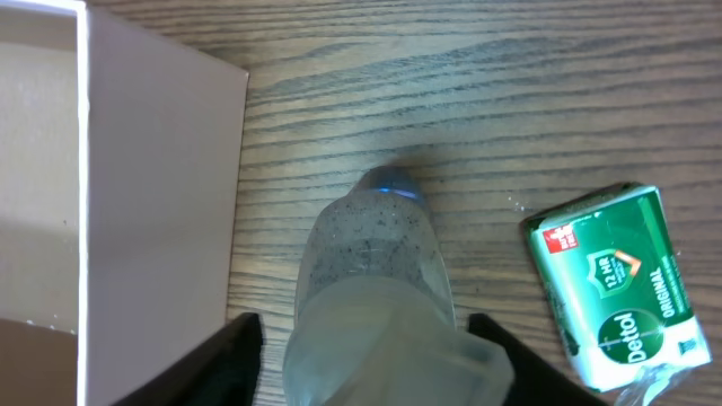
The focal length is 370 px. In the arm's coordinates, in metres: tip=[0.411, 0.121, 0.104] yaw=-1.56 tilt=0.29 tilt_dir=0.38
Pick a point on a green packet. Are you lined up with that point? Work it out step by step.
Green packet: pixel (600, 244)
Spot straight below the gripper: (380, 233)
Offset right in the picture ≈ 0.101 m
Offset up in the picture ≈ 0.005 m, after correcting for the viewing angle (in raw pixels, the point is below the landing spot)
Picture right, in the arm's axes = (cos(yaw), sin(yaw)) = (cos(-1.56), sin(-1.56)) = (0.011, -1.000)
Picture up, in the arm's axes = (-sin(yaw), cos(yaw)) = (1.000, 0.011)
Move = offset right · picture right + offset up · picture up = 0.101 · (0.011, -1.000) + 0.005 · (1.000, 0.011) = (0.006, -0.101) m
Goal = tip + move = (0.411, 0.121) + (0.006, -0.101) = (0.417, 0.020) m
Distance to move = √(0.006² + (-0.101)²) = 0.101 m
Lined up (within 0.02 m)? 0.101 ≥ 0.02, so no
